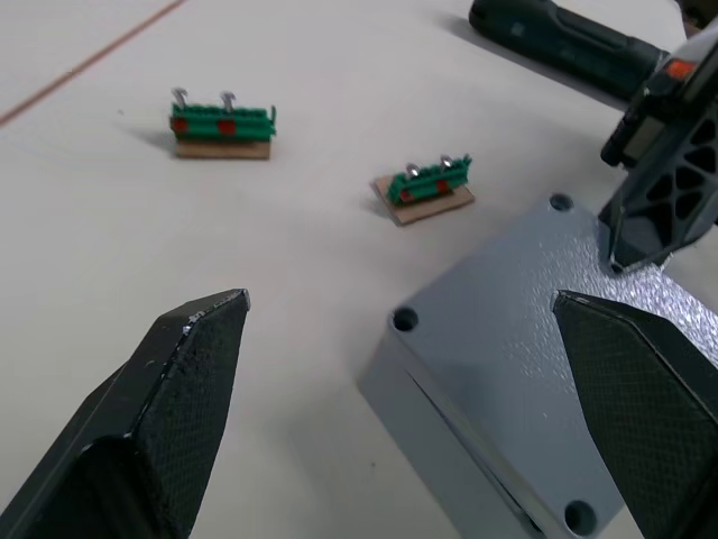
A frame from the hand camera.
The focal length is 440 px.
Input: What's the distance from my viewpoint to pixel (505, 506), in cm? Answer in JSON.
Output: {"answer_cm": 12.4}
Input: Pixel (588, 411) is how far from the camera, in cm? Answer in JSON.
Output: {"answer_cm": 8.6}
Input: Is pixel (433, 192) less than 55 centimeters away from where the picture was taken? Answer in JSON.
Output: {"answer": true}
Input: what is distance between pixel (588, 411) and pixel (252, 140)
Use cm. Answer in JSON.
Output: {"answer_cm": 19.5}
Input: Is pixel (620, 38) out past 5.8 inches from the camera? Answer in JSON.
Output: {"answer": true}
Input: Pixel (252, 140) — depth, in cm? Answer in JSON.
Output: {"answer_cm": 22.5}
